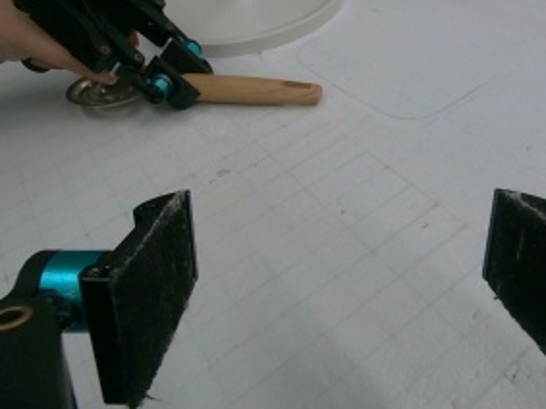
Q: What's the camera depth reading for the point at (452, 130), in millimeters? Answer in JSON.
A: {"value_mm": 261}
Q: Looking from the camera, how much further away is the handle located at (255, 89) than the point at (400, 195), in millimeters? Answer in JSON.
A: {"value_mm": 73}
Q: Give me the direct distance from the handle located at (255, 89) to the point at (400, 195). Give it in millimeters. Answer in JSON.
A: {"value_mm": 136}
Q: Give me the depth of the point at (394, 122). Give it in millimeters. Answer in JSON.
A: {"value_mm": 275}
